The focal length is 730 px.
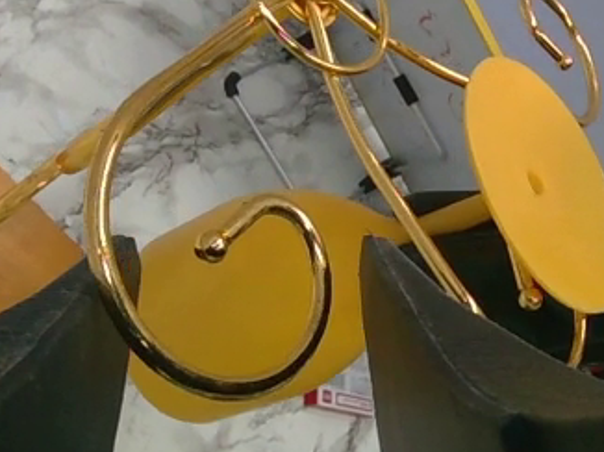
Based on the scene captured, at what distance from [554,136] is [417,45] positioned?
0.345m

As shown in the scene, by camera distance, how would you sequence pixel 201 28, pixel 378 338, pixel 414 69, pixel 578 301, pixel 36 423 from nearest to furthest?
pixel 36 423
pixel 378 338
pixel 578 301
pixel 414 69
pixel 201 28

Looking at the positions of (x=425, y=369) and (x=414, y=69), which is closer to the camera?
(x=425, y=369)

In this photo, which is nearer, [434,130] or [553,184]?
[553,184]

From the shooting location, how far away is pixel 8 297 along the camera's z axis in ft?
1.384

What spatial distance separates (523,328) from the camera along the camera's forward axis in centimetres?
26.1

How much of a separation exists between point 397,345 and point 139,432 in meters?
0.413

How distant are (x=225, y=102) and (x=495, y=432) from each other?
582 millimetres

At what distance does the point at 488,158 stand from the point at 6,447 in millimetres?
137

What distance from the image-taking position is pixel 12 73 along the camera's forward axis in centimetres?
48.4

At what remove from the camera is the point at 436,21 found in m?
0.498

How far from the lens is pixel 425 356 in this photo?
0.296ft

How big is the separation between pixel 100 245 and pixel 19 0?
446 millimetres

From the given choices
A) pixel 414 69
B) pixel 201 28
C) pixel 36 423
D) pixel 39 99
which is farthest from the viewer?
pixel 201 28

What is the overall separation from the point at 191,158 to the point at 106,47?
0.357 feet

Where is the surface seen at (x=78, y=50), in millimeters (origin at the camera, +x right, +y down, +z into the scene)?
(-167, -130, 527)

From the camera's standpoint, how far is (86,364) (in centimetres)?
10.6

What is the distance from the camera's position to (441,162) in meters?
0.628

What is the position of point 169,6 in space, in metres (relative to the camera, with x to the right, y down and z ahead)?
(-0.114, -0.188, 0.605)

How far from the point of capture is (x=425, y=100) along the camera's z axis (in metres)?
0.590

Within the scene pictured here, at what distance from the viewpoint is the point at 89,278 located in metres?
0.118

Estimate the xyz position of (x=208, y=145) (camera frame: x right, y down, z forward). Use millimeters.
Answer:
(-77, -67, 594)
